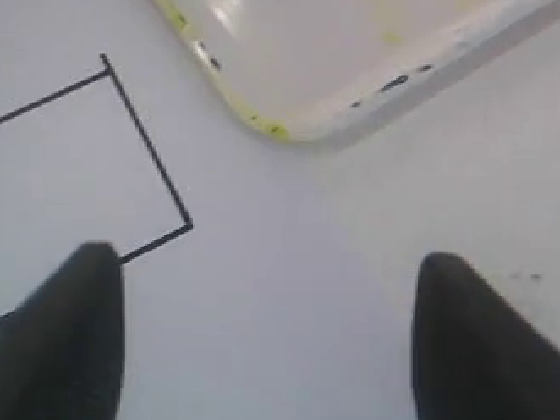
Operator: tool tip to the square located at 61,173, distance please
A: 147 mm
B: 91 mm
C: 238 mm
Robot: C
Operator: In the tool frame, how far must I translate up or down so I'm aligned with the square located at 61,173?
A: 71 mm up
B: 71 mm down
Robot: B
